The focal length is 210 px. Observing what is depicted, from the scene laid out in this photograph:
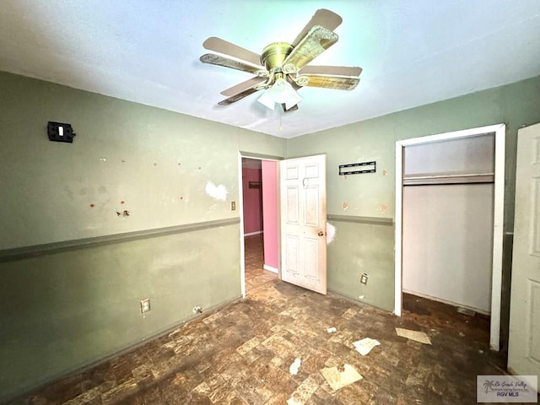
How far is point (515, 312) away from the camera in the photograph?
1639mm

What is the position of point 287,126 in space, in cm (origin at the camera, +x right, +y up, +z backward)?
(23, 104, -282)

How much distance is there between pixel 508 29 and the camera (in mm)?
1142

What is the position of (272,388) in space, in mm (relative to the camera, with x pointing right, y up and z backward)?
(22, -1408, -1576)

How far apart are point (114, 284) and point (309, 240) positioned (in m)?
2.34

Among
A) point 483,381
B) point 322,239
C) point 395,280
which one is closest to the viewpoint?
point 483,381

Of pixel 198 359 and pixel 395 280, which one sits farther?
pixel 395 280

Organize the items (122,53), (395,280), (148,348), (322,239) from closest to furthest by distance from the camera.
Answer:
(122,53) → (148,348) → (395,280) → (322,239)

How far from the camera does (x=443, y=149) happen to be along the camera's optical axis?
2.62 m

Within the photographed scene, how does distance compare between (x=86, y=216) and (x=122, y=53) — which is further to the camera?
(x=86, y=216)

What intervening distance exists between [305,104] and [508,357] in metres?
2.77

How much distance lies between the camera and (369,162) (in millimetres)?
2592

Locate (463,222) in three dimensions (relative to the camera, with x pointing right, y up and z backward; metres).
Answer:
(2.34, -0.24, -2.52)

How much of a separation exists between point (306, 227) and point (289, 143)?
4.70ft

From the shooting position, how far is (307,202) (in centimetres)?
306

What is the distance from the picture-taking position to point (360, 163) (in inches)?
105

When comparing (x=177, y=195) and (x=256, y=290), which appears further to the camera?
(x=256, y=290)

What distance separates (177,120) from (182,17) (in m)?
1.39

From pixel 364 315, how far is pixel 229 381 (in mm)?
1656

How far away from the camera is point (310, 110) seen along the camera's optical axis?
2270mm

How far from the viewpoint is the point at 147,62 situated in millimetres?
1395

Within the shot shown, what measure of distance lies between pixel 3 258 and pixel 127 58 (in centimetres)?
164

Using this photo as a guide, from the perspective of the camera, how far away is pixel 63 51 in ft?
4.18
